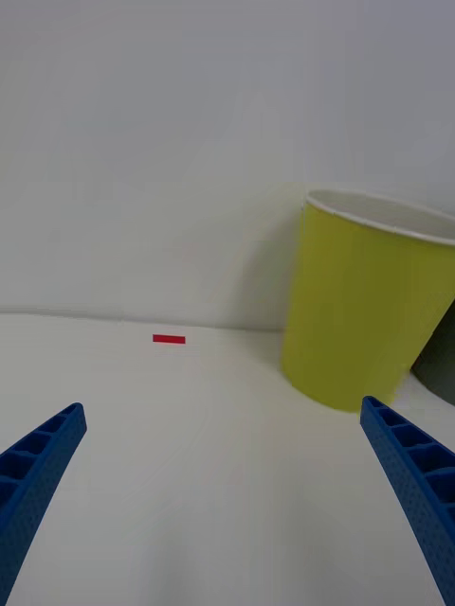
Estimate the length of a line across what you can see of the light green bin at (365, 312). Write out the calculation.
True size ≈ 28.7 cm
Opposite edges: (356, 412), (385, 200)
Apparent size = √((385 - 356)² + (412 - 200)²) = 214 px
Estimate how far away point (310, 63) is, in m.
0.428
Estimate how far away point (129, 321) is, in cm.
55.4
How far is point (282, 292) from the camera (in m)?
0.566
